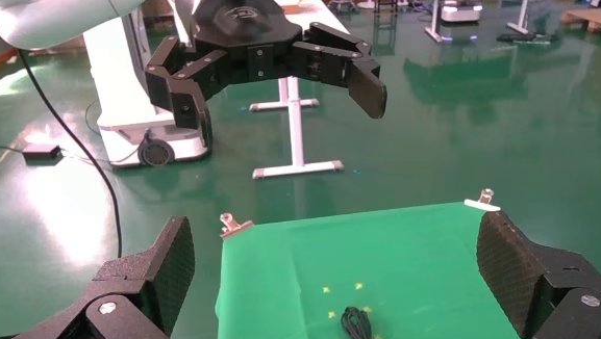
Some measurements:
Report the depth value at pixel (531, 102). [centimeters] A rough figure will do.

157

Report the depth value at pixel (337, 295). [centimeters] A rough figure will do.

79

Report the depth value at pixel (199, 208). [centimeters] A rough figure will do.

109

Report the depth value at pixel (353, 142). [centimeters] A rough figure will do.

136

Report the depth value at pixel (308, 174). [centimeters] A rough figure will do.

121

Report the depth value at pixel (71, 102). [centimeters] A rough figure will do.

180

